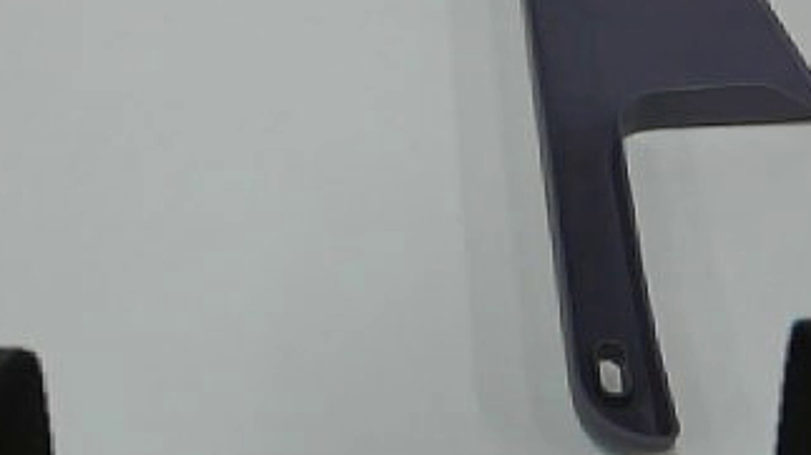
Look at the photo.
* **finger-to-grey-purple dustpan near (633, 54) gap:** 14 in
